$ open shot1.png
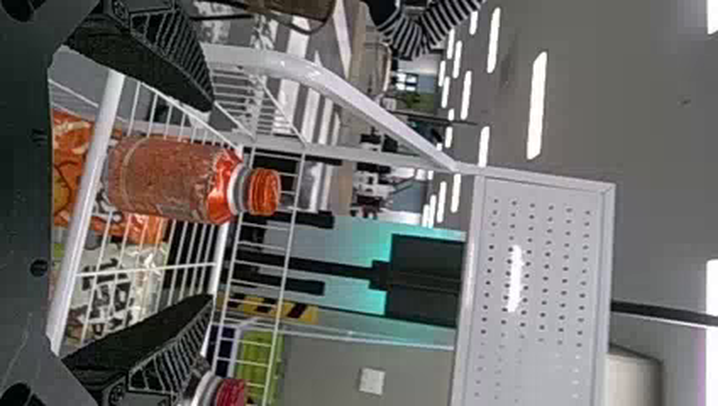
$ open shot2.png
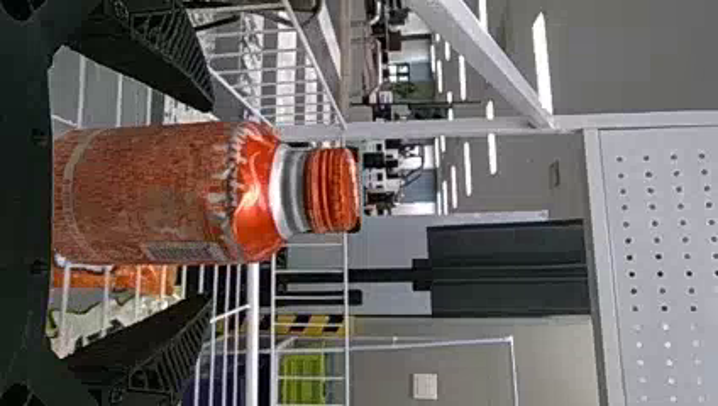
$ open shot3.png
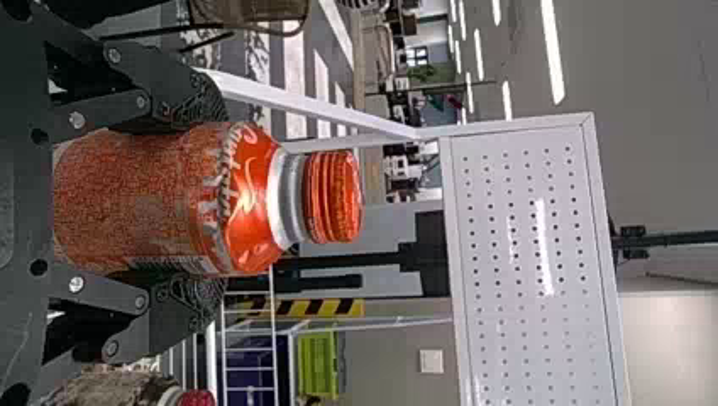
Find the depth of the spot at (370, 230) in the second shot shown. Estimated at 2.082 meters.
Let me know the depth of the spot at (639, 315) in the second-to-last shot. Somewhere near 0.338 meters.
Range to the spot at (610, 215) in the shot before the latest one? Its depth is about 0.351 meters.
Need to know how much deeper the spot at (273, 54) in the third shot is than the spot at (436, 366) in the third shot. Just about 1.107 meters.
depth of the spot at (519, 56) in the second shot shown Around 4.561 meters.
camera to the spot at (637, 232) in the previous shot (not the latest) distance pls It's about 0.346 meters away.
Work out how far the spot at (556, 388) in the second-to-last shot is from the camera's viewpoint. It's about 1.858 meters away.
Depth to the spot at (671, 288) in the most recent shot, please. Estimated at 1.894 meters.
